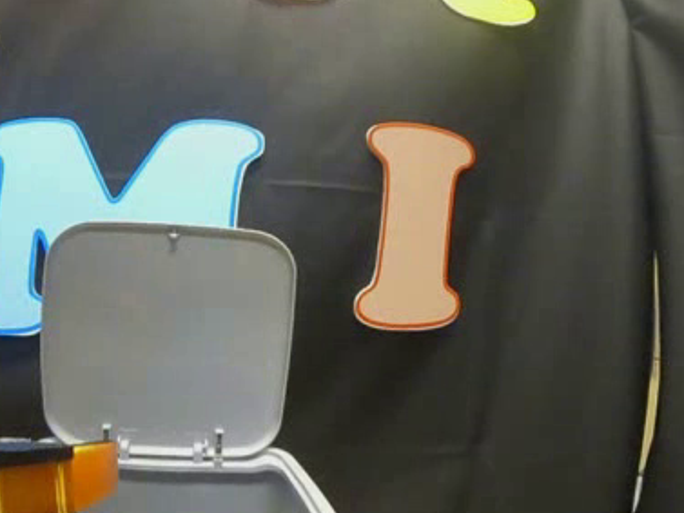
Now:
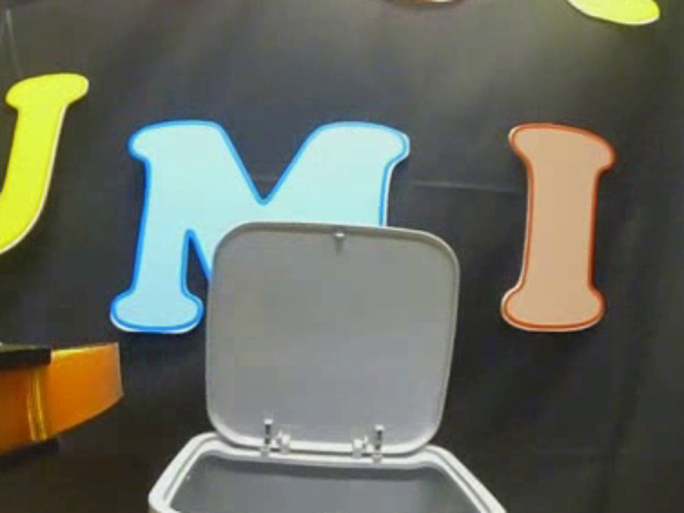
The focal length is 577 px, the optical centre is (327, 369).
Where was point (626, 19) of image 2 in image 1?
[501, 19]
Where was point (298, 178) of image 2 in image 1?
[150, 176]
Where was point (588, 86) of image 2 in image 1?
[453, 85]
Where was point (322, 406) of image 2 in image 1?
[159, 410]
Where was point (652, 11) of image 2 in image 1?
[528, 12]
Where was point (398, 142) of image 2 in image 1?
[253, 140]
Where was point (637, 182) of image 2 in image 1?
[497, 181]
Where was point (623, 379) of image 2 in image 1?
[479, 378]
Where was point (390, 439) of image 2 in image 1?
[231, 442]
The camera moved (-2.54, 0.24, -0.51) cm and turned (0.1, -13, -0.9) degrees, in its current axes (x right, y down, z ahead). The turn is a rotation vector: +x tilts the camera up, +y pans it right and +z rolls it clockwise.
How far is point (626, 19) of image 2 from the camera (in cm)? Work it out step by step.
Same point in image 1: (501, 19)
Lens distortion: too large to triangulate
Estimated depth ≈ 63.3 cm
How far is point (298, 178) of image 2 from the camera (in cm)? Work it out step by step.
Same point in image 1: (150, 176)
Lens distortion: too large to triangulate
Estimated depth ≈ 65.1 cm
